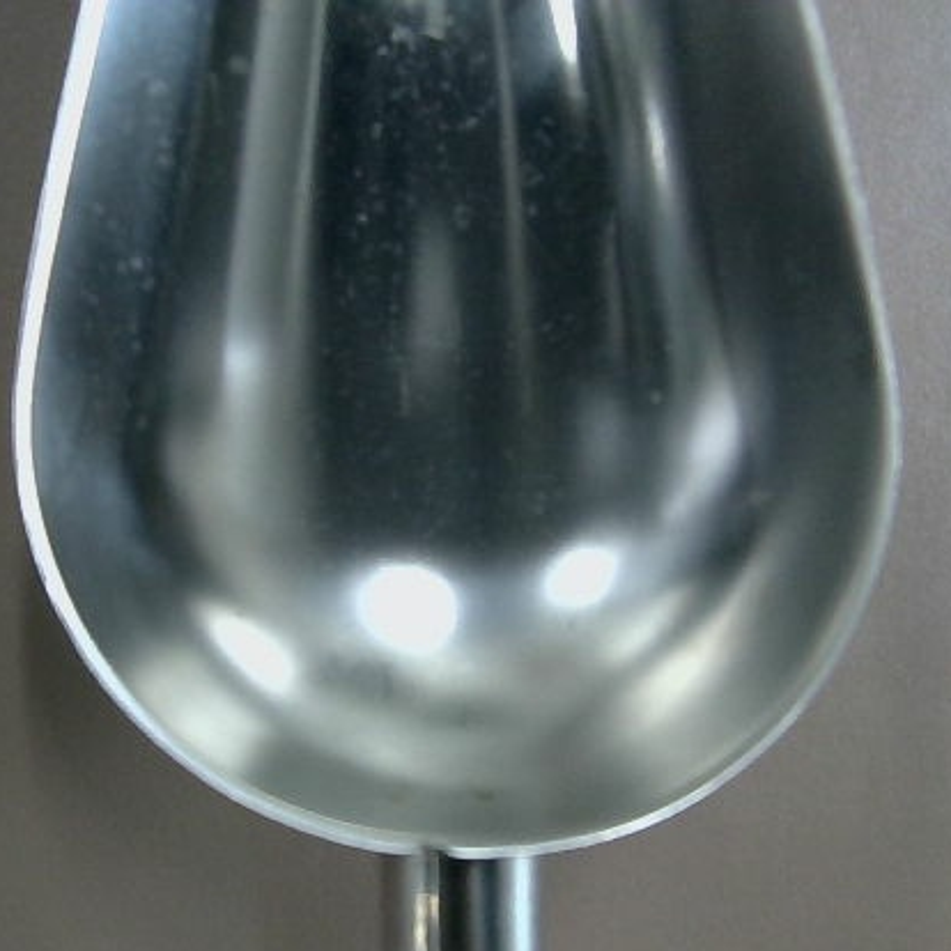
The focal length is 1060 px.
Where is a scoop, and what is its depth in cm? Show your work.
Location: (455, 407)
Edge pixels: (33, 551), (880, 551)
Size in pixels = 880 - 33 = 847 px
Physical size ≈ 11.1 cm
Distance = focal length × physical size / size in pixels = 1060 × 11.1 / 847 = 13.9 cm
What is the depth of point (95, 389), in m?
0.131
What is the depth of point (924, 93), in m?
0.174
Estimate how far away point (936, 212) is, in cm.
17.7
